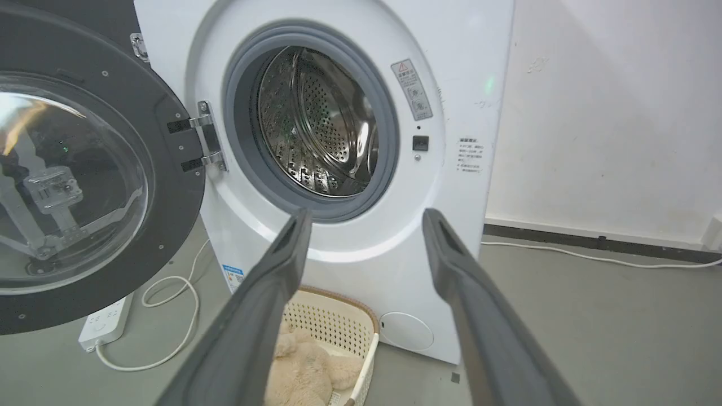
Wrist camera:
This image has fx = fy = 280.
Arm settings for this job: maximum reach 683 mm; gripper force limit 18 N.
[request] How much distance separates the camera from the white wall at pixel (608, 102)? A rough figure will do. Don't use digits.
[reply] sixty-nine centimetres
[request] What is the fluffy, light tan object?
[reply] A plush toy
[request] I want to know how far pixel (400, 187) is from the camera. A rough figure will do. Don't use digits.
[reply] forty-four centimetres
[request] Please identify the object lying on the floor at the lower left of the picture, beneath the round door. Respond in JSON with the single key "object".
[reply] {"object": "power strip"}
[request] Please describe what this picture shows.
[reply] A two-fingered gripper is positioned in front of a white front-loading washing machine with its door open, with a basket holding a plush item on the grey floor below.
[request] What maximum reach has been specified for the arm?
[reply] The specified maximum reach is 683 mm.
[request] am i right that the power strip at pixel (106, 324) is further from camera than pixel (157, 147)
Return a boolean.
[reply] true
